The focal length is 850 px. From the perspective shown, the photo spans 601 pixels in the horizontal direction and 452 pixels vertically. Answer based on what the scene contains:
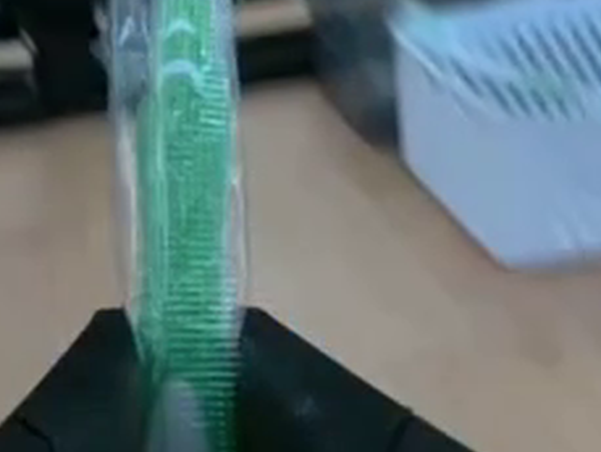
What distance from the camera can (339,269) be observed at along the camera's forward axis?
1.490 feet

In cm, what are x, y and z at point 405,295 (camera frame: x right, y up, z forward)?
(4.7, -3.3, 43.5)

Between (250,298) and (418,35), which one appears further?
(418,35)

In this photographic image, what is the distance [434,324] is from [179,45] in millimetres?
334

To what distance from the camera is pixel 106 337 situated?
9.2 centimetres

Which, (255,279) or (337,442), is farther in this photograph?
(255,279)

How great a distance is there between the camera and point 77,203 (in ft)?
1.69

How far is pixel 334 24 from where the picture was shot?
58.4 cm

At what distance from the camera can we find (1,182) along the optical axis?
1.768ft

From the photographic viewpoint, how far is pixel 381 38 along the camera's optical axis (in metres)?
0.54

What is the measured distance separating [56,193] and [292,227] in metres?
0.15

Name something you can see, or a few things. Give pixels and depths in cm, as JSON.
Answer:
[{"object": "wrapped handle", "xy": [174, 64], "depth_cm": 9.6}]

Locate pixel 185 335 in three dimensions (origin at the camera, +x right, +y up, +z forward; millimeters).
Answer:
(-13, -12, 93)

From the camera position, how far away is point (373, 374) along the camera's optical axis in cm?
38.7

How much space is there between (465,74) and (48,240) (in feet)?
0.84

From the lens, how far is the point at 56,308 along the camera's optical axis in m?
0.42

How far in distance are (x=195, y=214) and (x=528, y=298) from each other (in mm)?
360
